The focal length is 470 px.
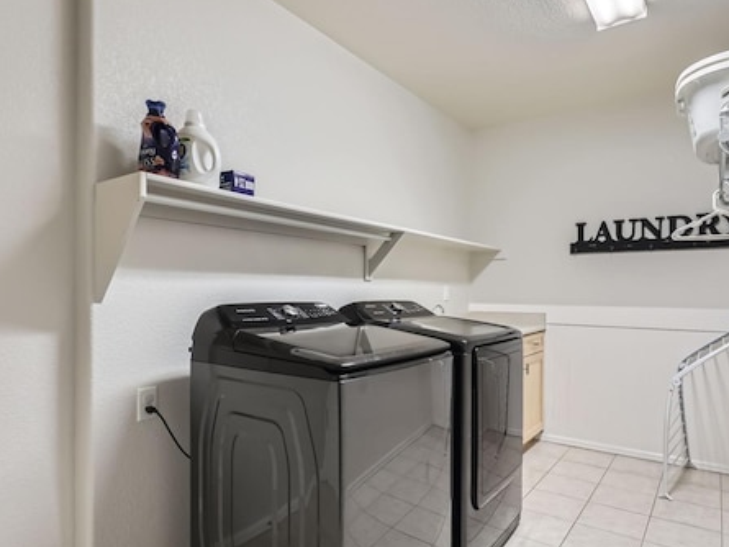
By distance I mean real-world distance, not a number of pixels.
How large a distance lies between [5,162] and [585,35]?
2.69 m

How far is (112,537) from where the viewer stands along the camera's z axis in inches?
63.8

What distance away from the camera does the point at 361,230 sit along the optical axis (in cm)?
258

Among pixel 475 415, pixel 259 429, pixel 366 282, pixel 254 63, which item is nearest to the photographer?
pixel 259 429

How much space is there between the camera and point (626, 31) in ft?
8.14

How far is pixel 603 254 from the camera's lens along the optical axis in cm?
340

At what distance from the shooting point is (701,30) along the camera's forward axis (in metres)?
2.44

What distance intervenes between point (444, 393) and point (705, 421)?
2365 mm

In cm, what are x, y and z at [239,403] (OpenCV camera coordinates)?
(-41, 43, 153)

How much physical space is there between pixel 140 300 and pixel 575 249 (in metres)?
3.02

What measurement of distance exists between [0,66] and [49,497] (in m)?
1.39

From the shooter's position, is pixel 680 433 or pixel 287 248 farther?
pixel 680 433

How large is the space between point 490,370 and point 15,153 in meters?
1.88

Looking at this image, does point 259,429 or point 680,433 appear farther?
point 680,433

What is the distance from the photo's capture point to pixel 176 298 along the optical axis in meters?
1.85

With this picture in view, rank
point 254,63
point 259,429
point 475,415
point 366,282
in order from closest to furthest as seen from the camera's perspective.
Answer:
point 259,429, point 475,415, point 254,63, point 366,282

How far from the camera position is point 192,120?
172 cm

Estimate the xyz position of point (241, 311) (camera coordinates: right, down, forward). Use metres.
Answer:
(-0.46, 0.15, 1.78)

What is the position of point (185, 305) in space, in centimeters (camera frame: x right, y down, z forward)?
(-71, 13, 188)

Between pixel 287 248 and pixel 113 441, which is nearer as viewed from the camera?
pixel 113 441

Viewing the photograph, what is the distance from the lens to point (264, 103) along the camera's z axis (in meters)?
2.24

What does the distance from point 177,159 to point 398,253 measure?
1.74m

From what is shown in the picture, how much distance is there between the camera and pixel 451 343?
6.10 ft
